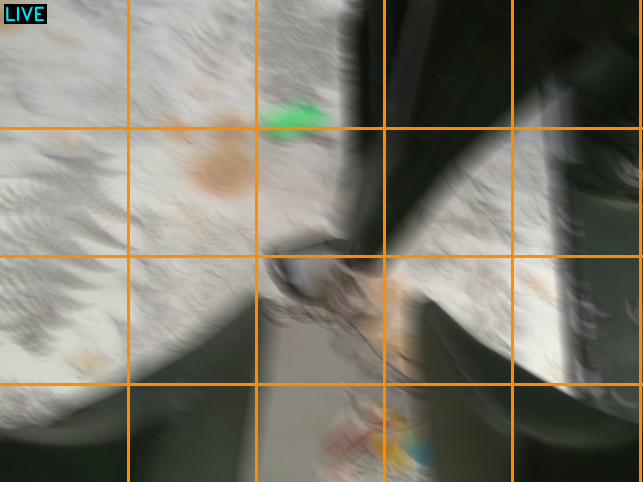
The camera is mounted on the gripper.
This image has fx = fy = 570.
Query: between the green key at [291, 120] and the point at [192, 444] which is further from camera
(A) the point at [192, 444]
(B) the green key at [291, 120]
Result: B
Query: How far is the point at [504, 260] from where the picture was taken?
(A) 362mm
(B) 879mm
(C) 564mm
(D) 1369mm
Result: A
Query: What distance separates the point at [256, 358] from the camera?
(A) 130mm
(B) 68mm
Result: A
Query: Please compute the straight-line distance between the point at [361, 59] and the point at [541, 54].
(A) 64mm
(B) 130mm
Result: A
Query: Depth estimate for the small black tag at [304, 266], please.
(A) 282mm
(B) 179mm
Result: B
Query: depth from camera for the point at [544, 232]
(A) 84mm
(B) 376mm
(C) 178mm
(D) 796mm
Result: B
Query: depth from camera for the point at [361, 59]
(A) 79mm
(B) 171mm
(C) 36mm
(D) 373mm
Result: B
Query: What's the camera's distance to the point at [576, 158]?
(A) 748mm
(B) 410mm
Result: B
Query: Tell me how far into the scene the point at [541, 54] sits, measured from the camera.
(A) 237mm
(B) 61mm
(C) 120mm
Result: C
